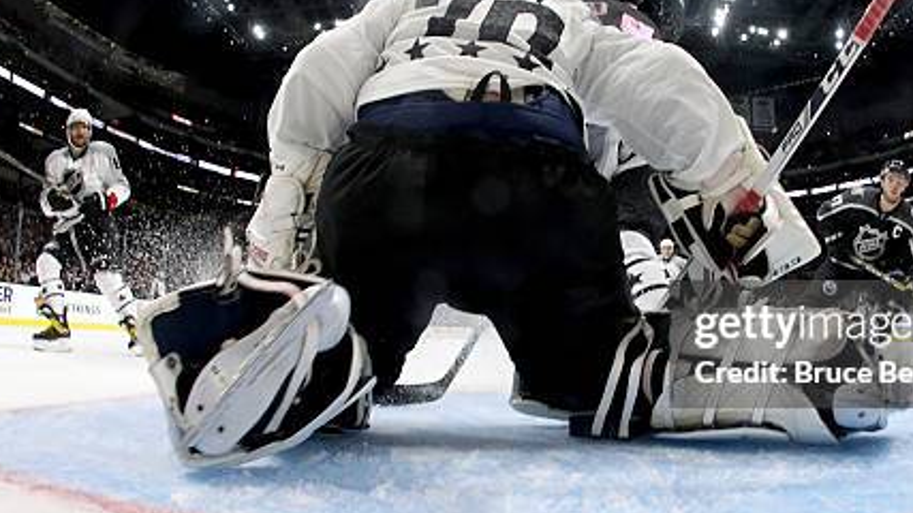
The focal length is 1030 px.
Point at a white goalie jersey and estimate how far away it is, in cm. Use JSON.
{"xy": [462, 56], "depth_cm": 210.2}
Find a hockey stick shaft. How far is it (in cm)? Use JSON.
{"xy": [849, 54], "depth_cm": 231.2}
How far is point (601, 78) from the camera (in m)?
2.200
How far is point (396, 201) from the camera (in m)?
2.002
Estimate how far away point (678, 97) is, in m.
2.098
